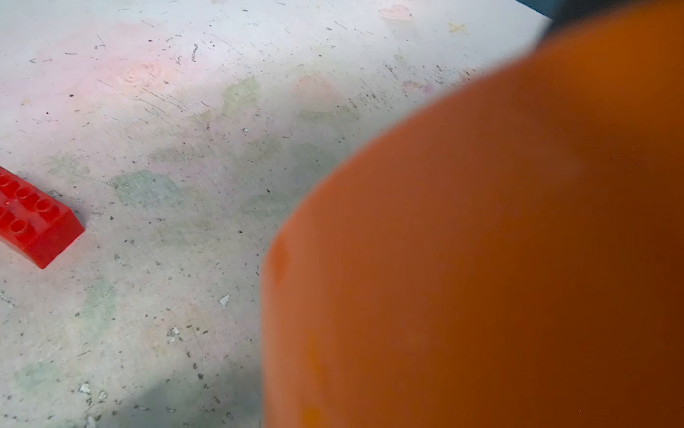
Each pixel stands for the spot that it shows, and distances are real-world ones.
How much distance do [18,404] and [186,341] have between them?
0.255ft

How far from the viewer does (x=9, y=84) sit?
0.783 feet

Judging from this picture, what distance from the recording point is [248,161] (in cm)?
23.2

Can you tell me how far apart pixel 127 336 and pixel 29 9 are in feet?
1.170

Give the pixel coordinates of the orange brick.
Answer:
[512,281]

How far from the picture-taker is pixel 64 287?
152 mm

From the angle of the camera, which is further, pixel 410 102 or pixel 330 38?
pixel 330 38

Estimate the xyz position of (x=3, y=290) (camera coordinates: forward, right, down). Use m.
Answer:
(0.144, -0.181, 0.036)

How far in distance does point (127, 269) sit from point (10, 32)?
28.6cm

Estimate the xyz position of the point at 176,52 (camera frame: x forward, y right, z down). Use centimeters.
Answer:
(29.8, -15.2, -13.5)

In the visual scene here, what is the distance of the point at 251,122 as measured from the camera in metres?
0.258

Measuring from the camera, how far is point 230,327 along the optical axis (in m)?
0.159

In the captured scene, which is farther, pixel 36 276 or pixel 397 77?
pixel 397 77

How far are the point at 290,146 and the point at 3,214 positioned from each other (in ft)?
0.580

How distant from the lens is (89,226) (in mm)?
176

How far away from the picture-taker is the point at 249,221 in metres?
0.201

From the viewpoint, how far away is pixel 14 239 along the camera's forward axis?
0.144 m
